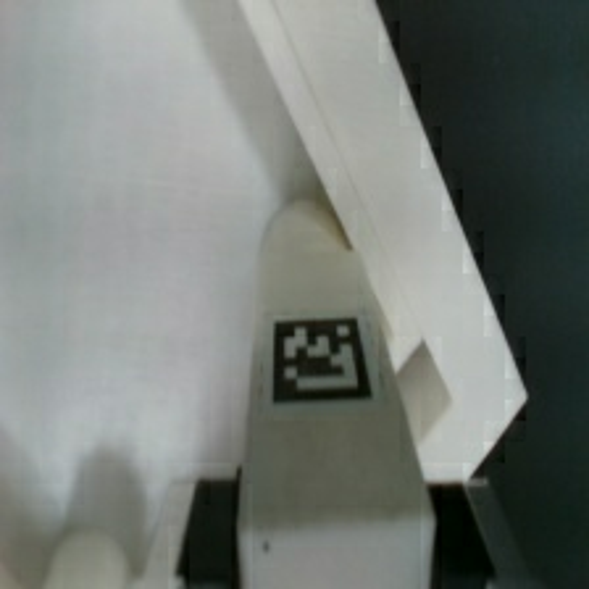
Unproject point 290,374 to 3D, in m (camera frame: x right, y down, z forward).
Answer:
(-0.002, 0.010, 0.084)

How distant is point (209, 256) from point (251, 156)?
2.6 centimetres

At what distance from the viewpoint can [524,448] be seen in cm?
19.1

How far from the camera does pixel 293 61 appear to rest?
0.115m

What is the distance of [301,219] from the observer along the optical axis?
5.58 inches

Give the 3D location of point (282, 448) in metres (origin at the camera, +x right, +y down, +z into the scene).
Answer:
(-0.003, 0.016, 0.073)

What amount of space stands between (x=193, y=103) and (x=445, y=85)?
0.089 meters

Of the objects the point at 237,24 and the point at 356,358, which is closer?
the point at 356,358

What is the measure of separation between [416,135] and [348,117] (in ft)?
0.069

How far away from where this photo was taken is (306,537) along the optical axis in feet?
0.211

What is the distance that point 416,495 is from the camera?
2.66 inches

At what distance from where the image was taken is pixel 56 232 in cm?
14.6

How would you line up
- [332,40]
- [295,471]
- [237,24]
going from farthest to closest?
[237,24] → [332,40] → [295,471]

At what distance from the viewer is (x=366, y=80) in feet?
0.387

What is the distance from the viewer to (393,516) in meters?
0.065

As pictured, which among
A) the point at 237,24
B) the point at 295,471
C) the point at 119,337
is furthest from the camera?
the point at 119,337

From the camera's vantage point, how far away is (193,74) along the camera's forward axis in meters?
0.139

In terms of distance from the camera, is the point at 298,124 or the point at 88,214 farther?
the point at 88,214

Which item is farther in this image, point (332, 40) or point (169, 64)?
point (169, 64)

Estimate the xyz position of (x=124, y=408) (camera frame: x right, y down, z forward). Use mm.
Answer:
(-68, 26, 164)

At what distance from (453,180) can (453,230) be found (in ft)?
0.103

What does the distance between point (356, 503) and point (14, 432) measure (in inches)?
6.01

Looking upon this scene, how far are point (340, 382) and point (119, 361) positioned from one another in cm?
10.8
